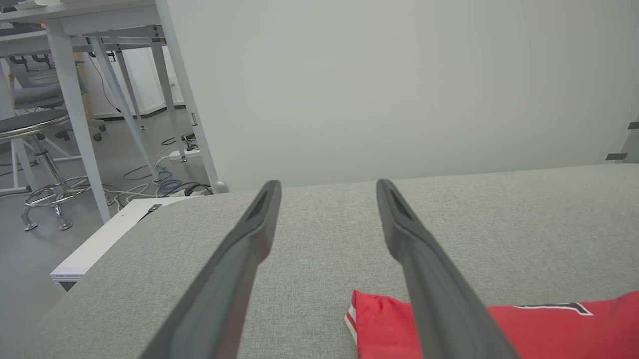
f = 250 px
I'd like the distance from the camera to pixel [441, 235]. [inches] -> 12.2 inches
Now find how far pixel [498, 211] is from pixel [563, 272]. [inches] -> 4.4 inches
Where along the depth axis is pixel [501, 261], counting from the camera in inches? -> 10.5 inches
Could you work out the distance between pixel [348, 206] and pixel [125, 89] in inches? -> 110.4 inches
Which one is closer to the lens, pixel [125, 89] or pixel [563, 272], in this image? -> pixel [563, 272]
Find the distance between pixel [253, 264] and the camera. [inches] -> 2.9 inches
